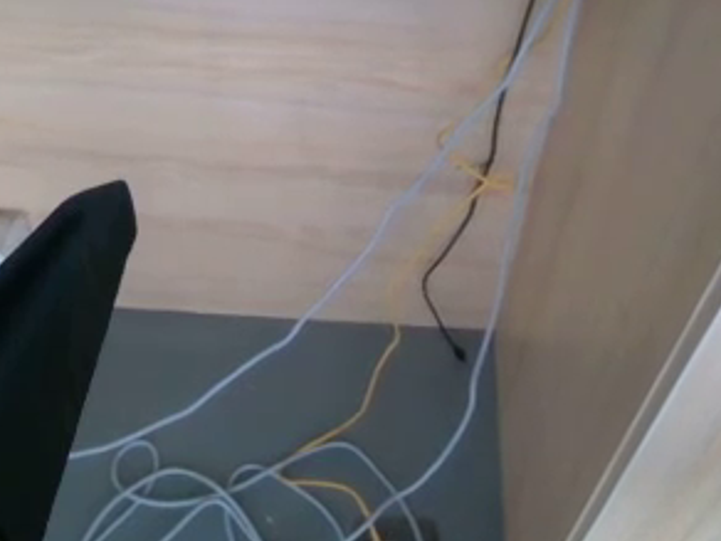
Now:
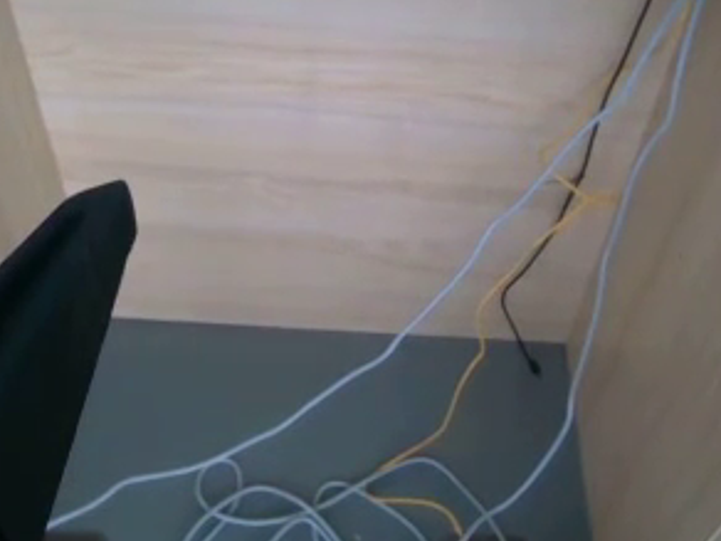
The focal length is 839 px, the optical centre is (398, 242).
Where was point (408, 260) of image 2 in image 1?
[328, 245]
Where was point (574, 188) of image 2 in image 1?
[479, 173]
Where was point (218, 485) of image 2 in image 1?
[134, 467]
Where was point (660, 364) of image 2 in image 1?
[552, 346]
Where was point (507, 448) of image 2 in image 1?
[425, 433]
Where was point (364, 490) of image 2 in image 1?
[278, 473]
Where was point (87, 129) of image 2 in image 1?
[0, 114]
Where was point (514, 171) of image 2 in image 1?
[424, 156]
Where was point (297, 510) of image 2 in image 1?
[210, 492]
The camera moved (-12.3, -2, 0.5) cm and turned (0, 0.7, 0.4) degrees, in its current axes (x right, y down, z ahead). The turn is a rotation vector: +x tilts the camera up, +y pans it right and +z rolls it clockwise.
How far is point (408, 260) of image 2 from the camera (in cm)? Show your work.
Same point in image 1: (328, 245)
Lens distortion: small
With the camera's turn undone = (328, 245) rotated by (0, -0.7, -0.4) degrees = (318, 246)
Shift in x = 318 - 408 = -90 px
Pixels from centre = 318 - 398 = -80 px
Depth = (focal length * move right - pixels from centre * move ahead) / shift = (839 * (-12.3) - (-80) * 0.5) / (-90) = (-10319.7 - (-40)) / (-90) = -10279.7 / (-90) = 114.2 cm
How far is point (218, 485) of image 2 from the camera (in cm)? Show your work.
Same point in image 1: (134, 467)
Lens distortion: small
With the camera's turn undone = (134, 467) rotated by (0, -0.7, -0.4) degrees = (124, 470)
Shift in x = 124 - 218 = -94 px
Pixels from centre = 124 - 398 = -274 px
Depth = (focal length * move right - pixels from centre * move ahead) / shift = (839 * (-12.3) - (-274) * 0.5) / (-94) = (-10319.7 - (-137)) / (-94) = -10182.7 / (-94) = 108.3 cm
